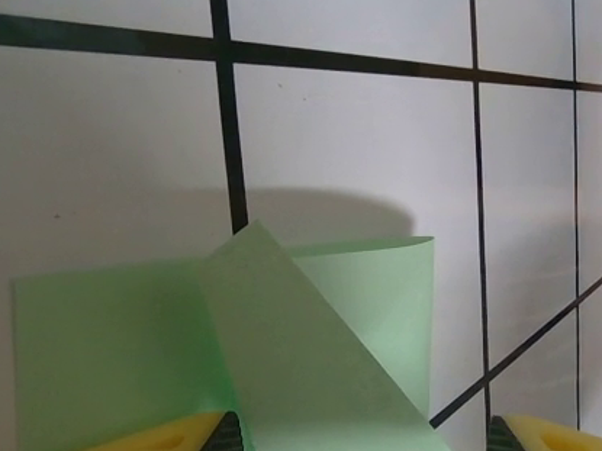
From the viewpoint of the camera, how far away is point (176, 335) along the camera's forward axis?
0.322 ft

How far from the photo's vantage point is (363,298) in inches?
5.27

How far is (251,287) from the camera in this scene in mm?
95

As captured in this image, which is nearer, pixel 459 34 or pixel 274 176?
pixel 274 176

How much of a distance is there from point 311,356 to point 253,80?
0.170 feet

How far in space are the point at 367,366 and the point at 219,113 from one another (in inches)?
1.99

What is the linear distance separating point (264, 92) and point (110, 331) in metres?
0.051

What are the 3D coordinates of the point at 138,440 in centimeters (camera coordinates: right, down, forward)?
(-2.2, 3.0, 8.2)

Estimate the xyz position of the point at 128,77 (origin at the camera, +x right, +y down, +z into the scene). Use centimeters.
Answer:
(-2.6, -2.3, 9.0)

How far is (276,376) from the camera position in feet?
0.303

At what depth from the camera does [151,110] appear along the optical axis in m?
0.093

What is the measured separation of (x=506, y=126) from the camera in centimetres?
19.4

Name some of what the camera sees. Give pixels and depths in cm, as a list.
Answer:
- pale-green paper plane (330,373): 9.2 cm

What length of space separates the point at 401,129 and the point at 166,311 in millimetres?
78

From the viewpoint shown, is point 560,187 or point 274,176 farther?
point 560,187

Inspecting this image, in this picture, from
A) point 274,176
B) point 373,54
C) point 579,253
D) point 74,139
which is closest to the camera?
point 74,139

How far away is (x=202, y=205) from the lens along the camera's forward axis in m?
0.101

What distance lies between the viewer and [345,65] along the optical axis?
0.128 meters
